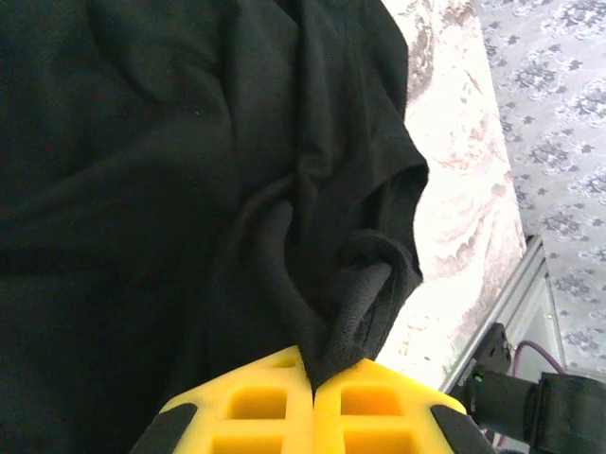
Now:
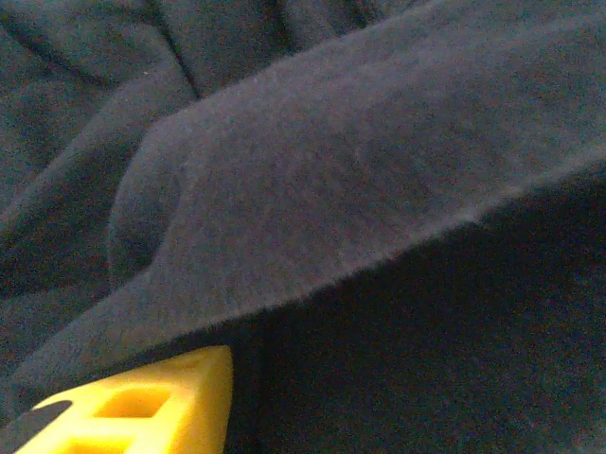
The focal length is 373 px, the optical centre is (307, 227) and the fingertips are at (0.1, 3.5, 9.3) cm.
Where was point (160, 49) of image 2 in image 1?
[218, 103]
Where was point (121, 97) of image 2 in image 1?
[174, 127]
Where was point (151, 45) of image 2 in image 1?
[208, 91]
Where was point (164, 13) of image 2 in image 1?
[233, 78]
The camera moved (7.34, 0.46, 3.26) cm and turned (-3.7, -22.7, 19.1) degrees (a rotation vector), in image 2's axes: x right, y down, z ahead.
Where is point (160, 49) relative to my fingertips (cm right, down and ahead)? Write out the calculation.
In image 1: (218, 103)
Lens distortion: small
Corrected for the turn = (218, 103) rotated by (3.7, 22.7, -19.1) degrees = (326, 92)
Shift in x = 326 − 160 = 166 px
Pixels from centre = 326 − 307 = 19 px
Depth = (focal length × move right − pixels from centre × move ahead) / shift = (373 × 7.34 − 19 × 3.26) / 166 = (2737.82 − 61.94) / 166 = 2675.88 / 166 = 16.1 cm
Right of the camera = (x − centre x) × depth / focal length = (160 − 307) × 16.1 / 373 = -6.3 cm
Down from the camera = (y − centre y) × depth / focal length = (49 − 227) × 16.1 / 373 = -7.7 cm
Offset = (right, down, depth) − fingertips = (-6.3, -7.7, 16.1) − (0.1, 3.5, 9.3) = (-6.4, -11.2, 6.8) cm
Would closing now pinch that exact spot? no
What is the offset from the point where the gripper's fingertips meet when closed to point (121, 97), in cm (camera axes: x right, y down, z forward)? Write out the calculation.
In image 1: (174, 127)
Lens distortion: small
Corrected for the turn = (174, 127) rotated by (3.7, 22.7, -19.1) degrees = (296, 132)
Shift in x = 296 − 121 = 175 px
Pixels from centre = 296 − 307 = -11 px
Depth = (focal length × move right − pixels from centre × move ahead) / shift = (373 × 7.34 − (-11) × 3.26) / 175 = (2737.82 − (-35.86)) / 175 = 2773.68 / 175 = 15.8 cm
Right of the camera = (x − centre x) × depth / focal length = (121 − 307) × 15.8 / 373 = -7.9 cm
Down from the camera = (y − centre y) × depth / focal length = (97 − 227) × 15.8 / 373 = -5.5 cm
Offset = (right, down, depth) − fingertips = (-7.9, -5.5, 15.8) − (0.1, 3.5, 9.3) = (-8.0, -9.0, 6.5) cm
Would closing now pinch that exact spot? no
